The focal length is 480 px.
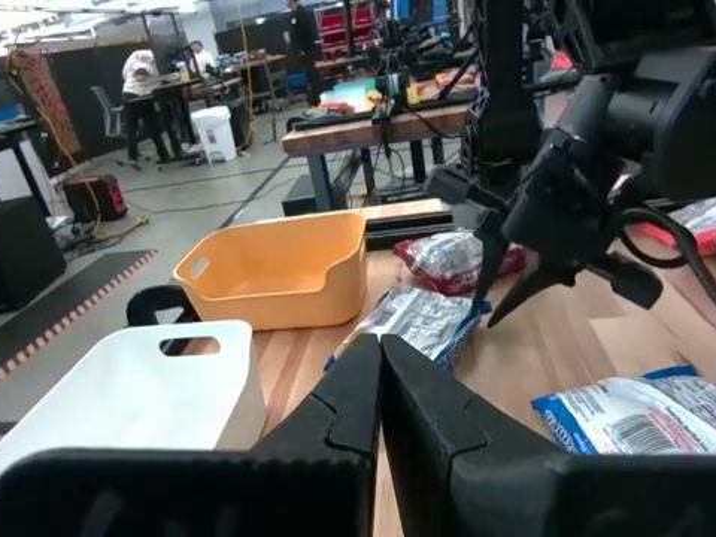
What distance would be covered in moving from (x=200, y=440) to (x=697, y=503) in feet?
1.314

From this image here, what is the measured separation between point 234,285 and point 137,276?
2.696 m

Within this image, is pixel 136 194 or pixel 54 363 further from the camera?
pixel 136 194

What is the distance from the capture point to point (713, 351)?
385 millimetres

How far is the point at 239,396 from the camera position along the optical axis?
33.9 centimetres

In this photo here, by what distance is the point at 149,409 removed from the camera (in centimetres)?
40.1

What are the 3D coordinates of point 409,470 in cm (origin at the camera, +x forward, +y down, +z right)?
(7.7, 3.2, 0.8)

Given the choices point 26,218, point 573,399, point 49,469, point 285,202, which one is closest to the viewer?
point 49,469

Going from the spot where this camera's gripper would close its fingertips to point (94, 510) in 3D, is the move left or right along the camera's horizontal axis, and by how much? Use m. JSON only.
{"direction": "left", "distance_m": 0.025}

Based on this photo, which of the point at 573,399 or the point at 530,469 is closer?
the point at 530,469

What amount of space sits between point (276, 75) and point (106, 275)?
3.677 m

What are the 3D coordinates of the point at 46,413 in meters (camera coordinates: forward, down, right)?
(0.329, 0.103, -0.220)

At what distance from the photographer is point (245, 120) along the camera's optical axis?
228.41 inches

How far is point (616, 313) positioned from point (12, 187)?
4.291 m

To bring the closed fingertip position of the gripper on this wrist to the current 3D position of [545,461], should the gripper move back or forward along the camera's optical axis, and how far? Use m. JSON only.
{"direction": "back", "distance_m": 0.070}

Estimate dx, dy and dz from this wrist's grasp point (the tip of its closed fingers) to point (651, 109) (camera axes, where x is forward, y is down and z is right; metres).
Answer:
(0.150, -0.104, 0.149)

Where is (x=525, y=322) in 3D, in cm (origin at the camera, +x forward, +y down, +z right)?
(45.9, 5.1, 15.7)

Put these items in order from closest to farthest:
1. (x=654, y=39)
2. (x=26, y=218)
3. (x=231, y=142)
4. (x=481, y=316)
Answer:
(x=654, y=39)
(x=481, y=316)
(x=26, y=218)
(x=231, y=142)

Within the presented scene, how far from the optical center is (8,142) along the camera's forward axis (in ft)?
11.133

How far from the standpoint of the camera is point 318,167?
169.1 centimetres

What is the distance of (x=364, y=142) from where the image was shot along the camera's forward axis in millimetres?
1609

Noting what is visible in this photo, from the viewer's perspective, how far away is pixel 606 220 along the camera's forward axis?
0.986ft

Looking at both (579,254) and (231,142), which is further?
(231,142)

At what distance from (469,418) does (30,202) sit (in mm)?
3696

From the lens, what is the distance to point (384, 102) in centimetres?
165.6

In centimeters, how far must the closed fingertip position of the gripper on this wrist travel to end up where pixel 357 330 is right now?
35.0

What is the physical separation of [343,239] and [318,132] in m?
1.139
